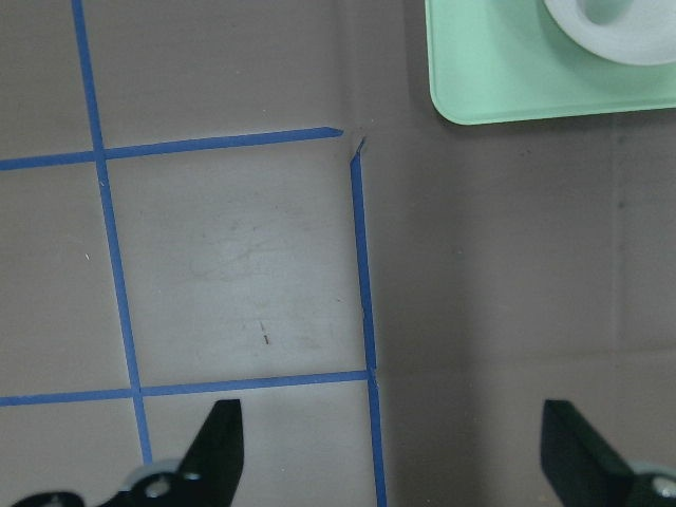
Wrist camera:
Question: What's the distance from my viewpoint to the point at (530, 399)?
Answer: 49.8 centimetres

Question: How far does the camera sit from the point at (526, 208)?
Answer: 46.5 centimetres

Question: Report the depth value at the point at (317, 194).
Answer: 46.6 centimetres

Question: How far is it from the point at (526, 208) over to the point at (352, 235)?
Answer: 16.6 centimetres

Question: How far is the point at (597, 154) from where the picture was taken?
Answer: 45.5 centimetres

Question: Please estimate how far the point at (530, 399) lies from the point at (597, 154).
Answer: 24.7 centimetres

